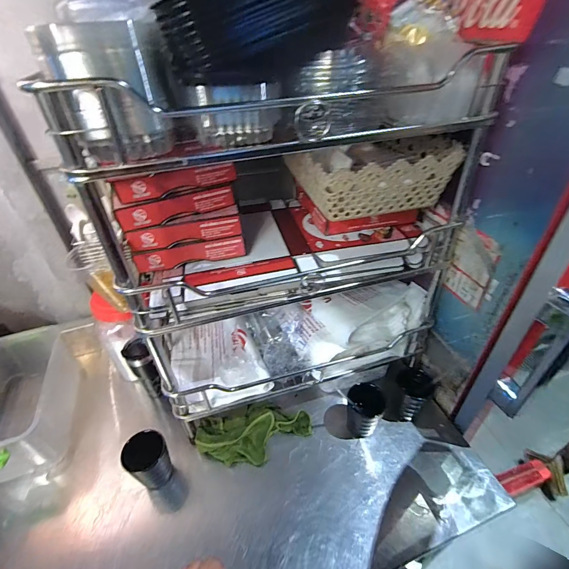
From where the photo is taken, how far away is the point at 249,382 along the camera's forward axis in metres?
0.68

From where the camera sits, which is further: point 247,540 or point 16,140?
point 16,140

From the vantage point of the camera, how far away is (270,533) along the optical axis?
0.61m

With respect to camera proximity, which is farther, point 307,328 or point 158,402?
point 158,402

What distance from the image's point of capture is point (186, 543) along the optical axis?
1.970 feet

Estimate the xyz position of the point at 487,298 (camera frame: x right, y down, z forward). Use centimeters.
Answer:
(36.1, 2.6, 58.7)

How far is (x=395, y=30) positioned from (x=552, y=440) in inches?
64.99

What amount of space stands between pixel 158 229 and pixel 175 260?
6.4 centimetres

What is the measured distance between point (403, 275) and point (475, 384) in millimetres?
282

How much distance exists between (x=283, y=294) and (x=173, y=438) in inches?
23.33

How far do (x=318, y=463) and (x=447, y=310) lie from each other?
16.74 inches

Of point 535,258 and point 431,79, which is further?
point 535,258

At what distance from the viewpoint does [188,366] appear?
76.2 centimetres

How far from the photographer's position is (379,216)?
2.198 feet

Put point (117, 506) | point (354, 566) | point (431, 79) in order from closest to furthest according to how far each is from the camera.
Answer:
1. point (431, 79)
2. point (354, 566)
3. point (117, 506)

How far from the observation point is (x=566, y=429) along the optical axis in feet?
4.34

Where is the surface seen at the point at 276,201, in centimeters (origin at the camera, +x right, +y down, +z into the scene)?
(-1.9, -20.2, 80.4)

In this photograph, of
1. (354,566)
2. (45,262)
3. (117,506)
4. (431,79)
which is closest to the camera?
(431,79)

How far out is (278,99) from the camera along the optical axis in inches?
15.72

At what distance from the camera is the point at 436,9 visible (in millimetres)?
470

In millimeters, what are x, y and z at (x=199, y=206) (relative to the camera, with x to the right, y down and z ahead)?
(-150, -138, 582)

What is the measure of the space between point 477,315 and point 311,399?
42.0 centimetres

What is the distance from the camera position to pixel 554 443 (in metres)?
1.36
